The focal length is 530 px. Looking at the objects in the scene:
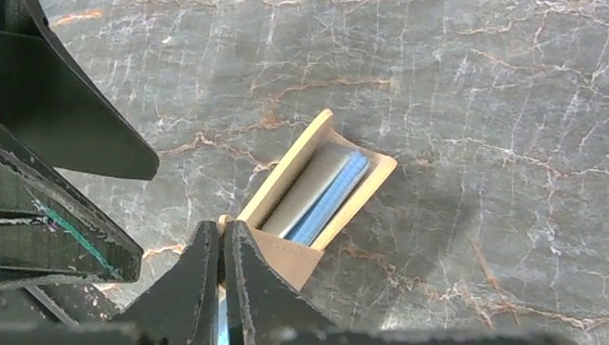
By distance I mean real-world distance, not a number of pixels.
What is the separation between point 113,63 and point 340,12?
0.169m

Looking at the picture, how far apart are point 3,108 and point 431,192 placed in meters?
0.192

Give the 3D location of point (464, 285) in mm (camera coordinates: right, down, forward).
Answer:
(64, 46, 225)

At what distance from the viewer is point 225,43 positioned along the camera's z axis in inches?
12.51

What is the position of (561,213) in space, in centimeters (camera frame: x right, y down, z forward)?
(9.7, 1.6, 21.9)

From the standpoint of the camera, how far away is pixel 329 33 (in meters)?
0.288

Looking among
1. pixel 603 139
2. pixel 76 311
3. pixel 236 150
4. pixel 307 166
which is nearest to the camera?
pixel 307 166

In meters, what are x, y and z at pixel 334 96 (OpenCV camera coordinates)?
(0.014, -0.039, 0.275)

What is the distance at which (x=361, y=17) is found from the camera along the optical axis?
0.922 feet

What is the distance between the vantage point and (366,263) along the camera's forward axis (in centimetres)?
24.5

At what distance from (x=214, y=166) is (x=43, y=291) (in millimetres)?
157

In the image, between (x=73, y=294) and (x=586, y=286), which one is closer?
(x=586, y=286)

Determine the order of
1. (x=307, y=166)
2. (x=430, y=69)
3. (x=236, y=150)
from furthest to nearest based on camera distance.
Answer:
(x=236, y=150) > (x=430, y=69) > (x=307, y=166)

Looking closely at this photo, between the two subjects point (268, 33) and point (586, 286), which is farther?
point (268, 33)

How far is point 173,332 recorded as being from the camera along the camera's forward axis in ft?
0.238

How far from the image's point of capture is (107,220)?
16.4cm

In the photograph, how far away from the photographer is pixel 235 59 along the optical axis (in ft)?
1.020

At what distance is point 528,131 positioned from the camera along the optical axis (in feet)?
0.761

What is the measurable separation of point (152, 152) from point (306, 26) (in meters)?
0.114

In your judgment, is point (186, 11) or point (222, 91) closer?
point (222, 91)

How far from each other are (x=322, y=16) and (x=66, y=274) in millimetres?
195

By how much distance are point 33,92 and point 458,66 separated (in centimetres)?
19.0

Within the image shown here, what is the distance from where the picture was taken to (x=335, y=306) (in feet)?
0.803
